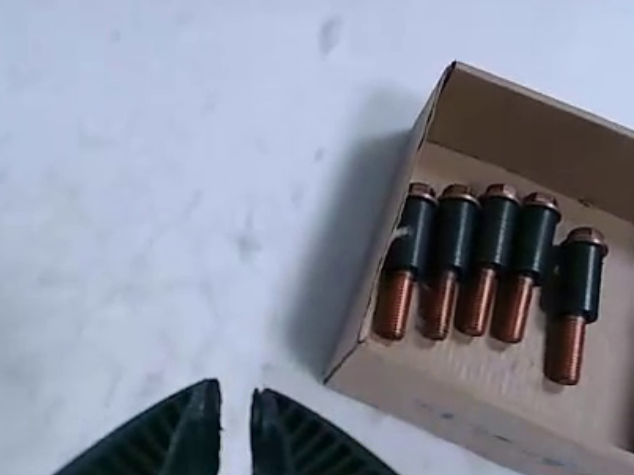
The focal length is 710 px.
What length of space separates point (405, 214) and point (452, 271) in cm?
3.2

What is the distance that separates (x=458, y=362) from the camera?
304 millimetres

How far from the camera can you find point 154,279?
296 mm

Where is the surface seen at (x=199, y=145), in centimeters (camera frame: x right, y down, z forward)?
(-5.5, -4.3, 33.2)

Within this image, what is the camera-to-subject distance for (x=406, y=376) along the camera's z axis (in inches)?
10.00

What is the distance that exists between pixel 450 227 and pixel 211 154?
0.373ft

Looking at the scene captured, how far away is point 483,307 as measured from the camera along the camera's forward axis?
0.309 m

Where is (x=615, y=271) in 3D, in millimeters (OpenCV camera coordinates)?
(140, 16, 343)

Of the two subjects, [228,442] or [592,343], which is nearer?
[228,442]

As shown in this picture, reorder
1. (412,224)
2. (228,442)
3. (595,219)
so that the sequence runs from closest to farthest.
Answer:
1. (228,442)
2. (412,224)
3. (595,219)

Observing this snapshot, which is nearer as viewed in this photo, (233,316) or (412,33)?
(233,316)

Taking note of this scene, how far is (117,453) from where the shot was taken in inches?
4.16

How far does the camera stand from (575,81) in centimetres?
40.2

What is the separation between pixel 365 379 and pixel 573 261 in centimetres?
11.9

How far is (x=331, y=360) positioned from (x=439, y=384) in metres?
0.054

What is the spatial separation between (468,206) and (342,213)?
0.184ft

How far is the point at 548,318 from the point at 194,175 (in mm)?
172

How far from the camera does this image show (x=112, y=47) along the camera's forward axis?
0.348 meters

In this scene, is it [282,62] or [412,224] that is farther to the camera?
[282,62]

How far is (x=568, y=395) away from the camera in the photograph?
1.012 feet

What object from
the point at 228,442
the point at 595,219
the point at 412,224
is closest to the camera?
the point at 228,442

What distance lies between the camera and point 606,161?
335 millimetres

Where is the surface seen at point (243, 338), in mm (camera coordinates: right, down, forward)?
(-31, 42, 291)
